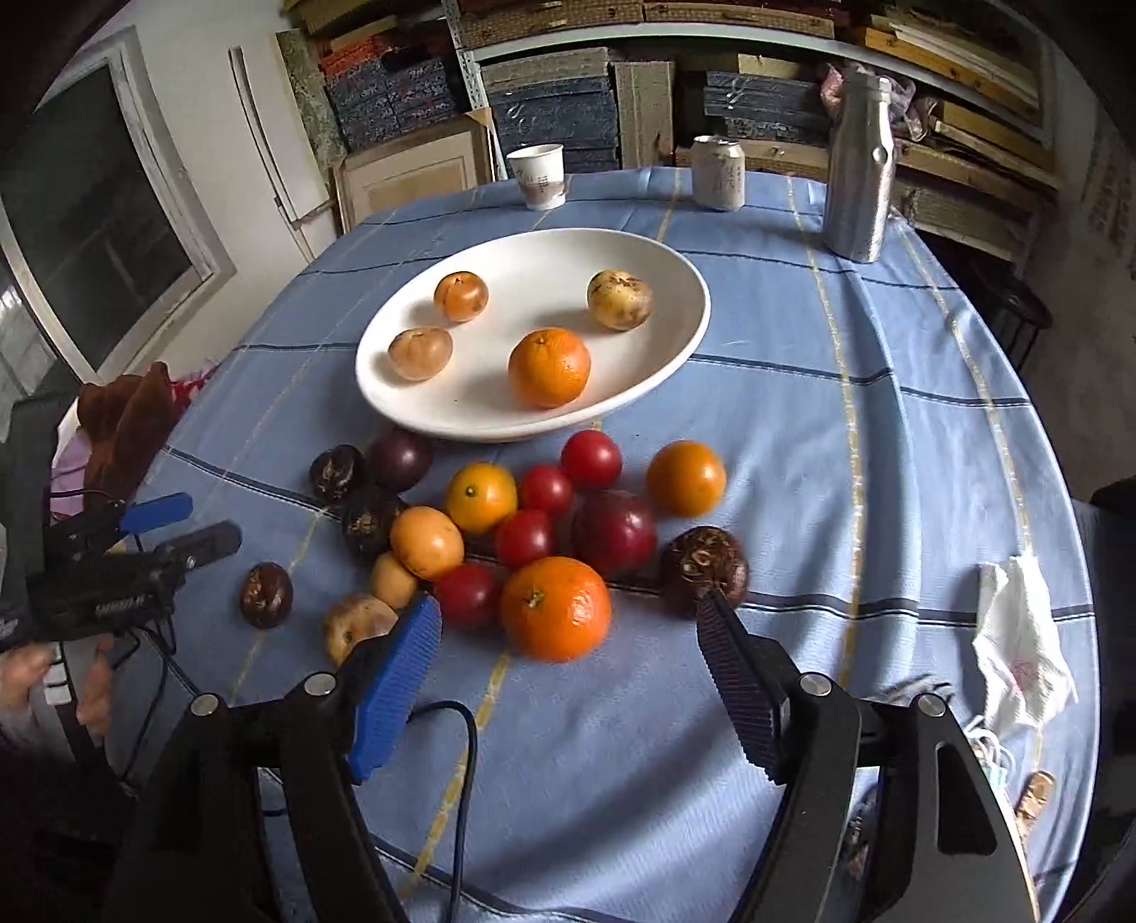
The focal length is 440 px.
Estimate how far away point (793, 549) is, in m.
0.193
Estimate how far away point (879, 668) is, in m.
0.143
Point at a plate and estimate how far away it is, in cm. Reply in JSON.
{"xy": [538, 273], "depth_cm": 35.8}
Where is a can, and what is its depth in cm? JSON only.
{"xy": [716, 158], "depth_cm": 36.9}
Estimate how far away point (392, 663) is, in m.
0.082
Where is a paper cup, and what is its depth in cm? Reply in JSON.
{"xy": [538, 165], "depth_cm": 43.4}
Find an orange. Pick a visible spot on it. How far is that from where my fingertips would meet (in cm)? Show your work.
Where the fingertips would meet: pixel (574, 604), depth ≈ 12.9 cm
Orange: pixel (554, 603), depth ≈ 16.2 cm
Forward = object depth - fingertip depth = 16.2 - 12.9 = 3.3 cm
Right of the fingertips ≈ -0.8 cm
Down from the fingertips ≈ 0.9 cm
Distance = √(forward² + right² + down²) = √(3.3² + (-0.8)² + 0.9²) = 3.5 cm
